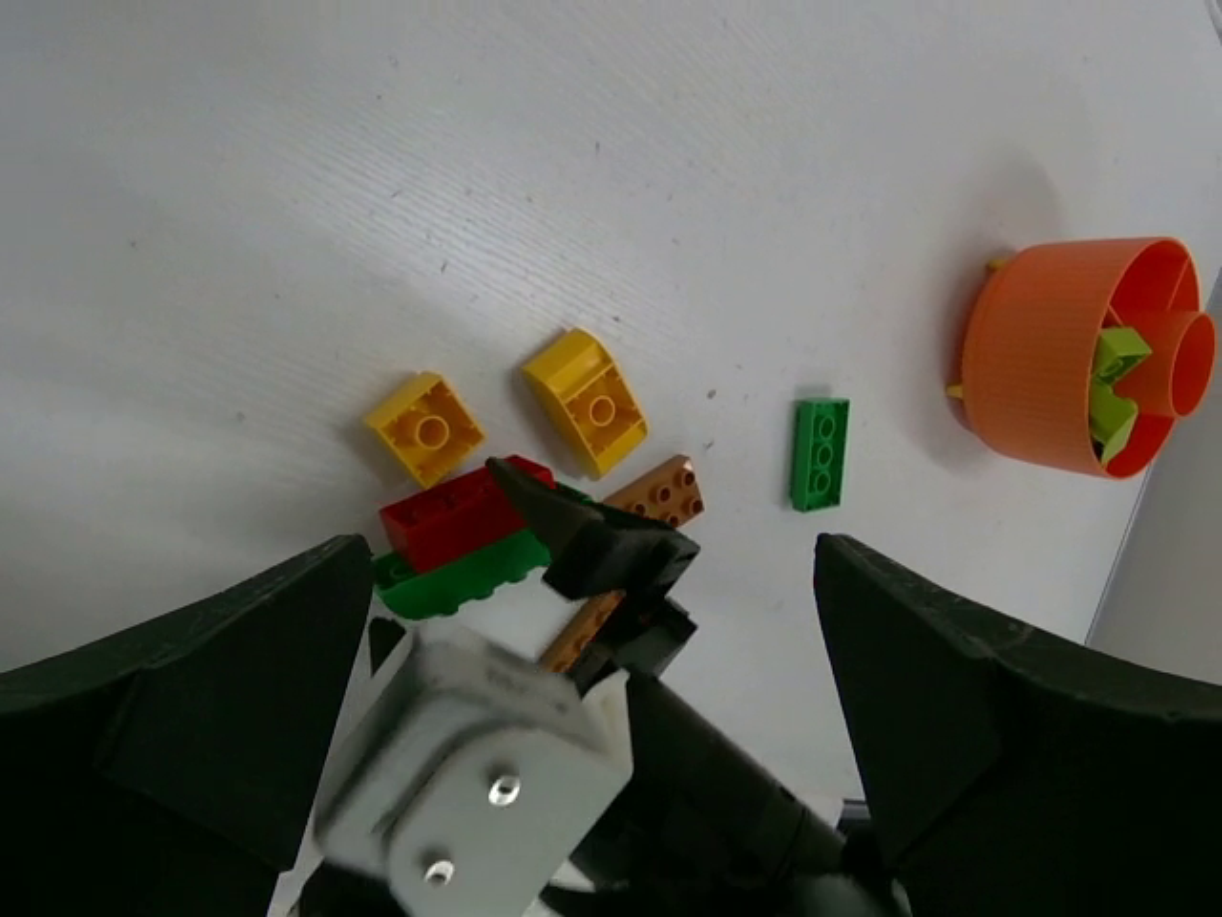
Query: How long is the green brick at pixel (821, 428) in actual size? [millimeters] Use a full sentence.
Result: Taking its longest dimension, the green brick at pixel (821, 428) measures about 63 mm.
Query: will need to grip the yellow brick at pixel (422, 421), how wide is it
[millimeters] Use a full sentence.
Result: The real-world width of the yellow brick at pixel (422, 421) is close to 36 mm.
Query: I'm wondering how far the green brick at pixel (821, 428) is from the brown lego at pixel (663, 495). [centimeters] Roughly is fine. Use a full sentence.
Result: A string stretched from the brown lego at pixel (663, 495) to the green brick at pixel (821, 428) would measure 12 cm.
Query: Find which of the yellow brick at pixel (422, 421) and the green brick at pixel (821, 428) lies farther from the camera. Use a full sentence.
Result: As for the yellow brick at pixel (422, 421) and the green brick at pixel (821, 428), the farther away is the green brick.
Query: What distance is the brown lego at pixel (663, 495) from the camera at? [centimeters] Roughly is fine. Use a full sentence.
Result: Looking through the camera, the brown lego at pixel (663, 495) is about 37 cm away.
